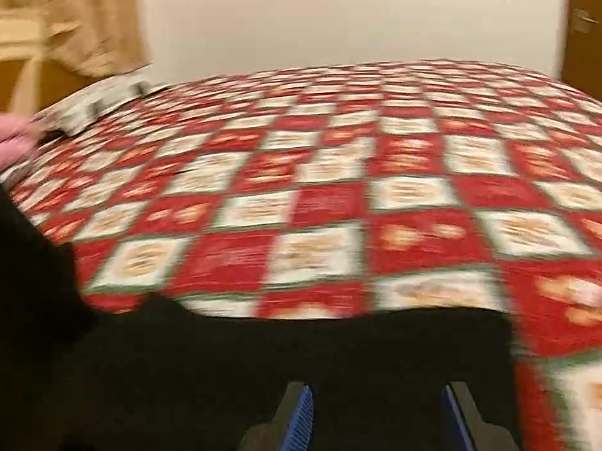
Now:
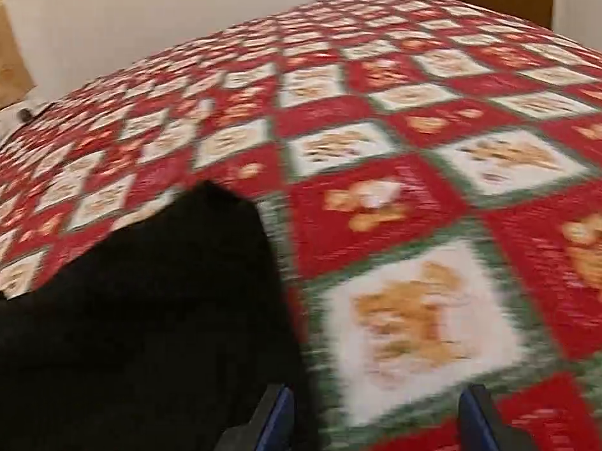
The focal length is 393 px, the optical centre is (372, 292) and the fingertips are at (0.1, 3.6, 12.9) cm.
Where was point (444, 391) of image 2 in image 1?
out of view
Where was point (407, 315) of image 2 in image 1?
out of view
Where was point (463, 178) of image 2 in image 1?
out of view
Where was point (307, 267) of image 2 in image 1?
[539, 346]
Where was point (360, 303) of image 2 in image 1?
[592, 389]
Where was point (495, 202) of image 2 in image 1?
out of view
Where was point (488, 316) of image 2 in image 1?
out of view
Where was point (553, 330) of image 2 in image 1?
out of view
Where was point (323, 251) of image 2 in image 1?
[551, 335]
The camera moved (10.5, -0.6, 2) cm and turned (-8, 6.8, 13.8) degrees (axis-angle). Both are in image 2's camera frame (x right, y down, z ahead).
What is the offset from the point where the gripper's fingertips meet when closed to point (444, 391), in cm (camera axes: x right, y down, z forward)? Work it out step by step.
Same point in image 1: out of view, so can't triangulate
Depth ≈ 13.6 cm
Right of the camera ≈ 2.6 cm
Down from the camera ≈ 3.6 cm
From the fingertips = (right, down, depth) - fingertips = (2.6, 3.6, 13.6) - (0.1, 3.6, 12.9) = (2.5, 0.0, 0.7) cm
If I closed now, would that point be between the fingertips? maybe
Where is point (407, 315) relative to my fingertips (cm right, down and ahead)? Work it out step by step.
Same point in image 1: out of view, so can't triangulate
Depth ≈ 16.4 cm
Right of the camera = (x - centre x) * depth / focal length = (407 - 372) * 16.4 / 393 = 1.5 cm
Down from the camera = (y - centre y) * depth / focal length = (315 - 292) * 16.4 / 393 = 1.0 cm
From the fingertips = (right, down, depth) - fingertips = (1.5, 1.0, 16.4) - (0.1, 3.6, 12.9) = (1.4, -2.6, 3.5) cm
If I closed now, would that point be between the fingertips? no
